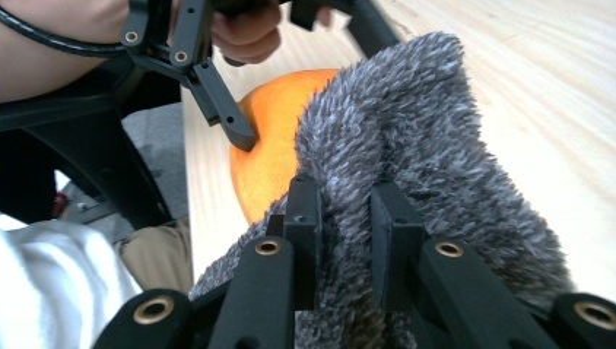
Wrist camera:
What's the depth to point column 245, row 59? 24.4 cm.
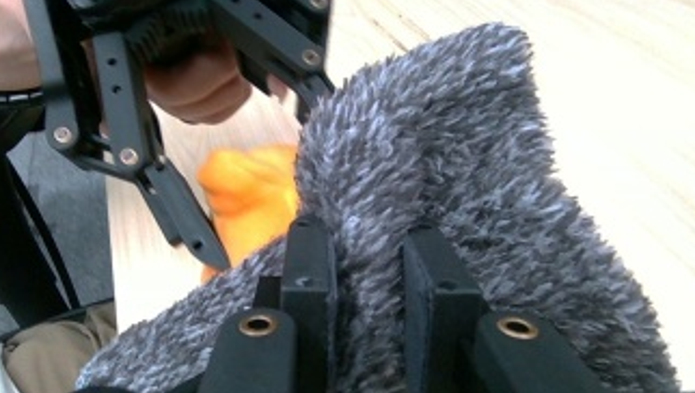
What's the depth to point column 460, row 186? 9.6 cm.
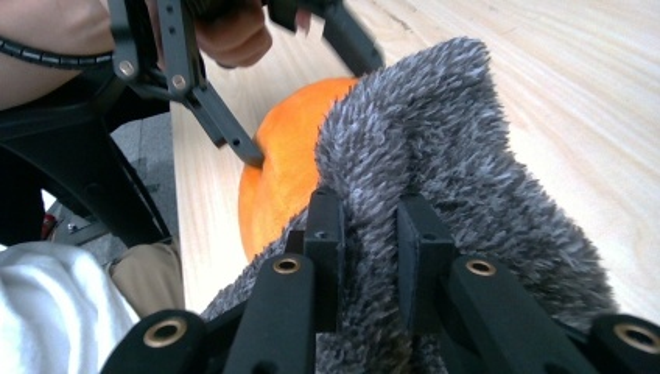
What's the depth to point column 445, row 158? 9.6 cm.
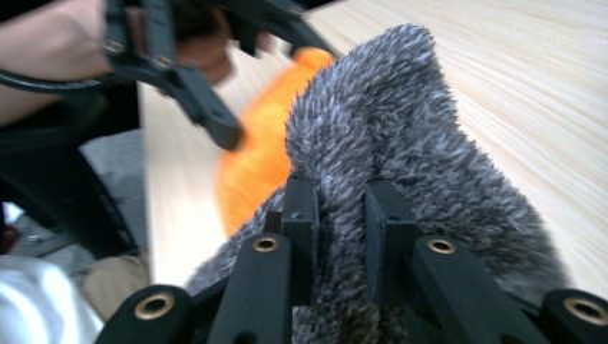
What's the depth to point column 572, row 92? 28.0 cm.
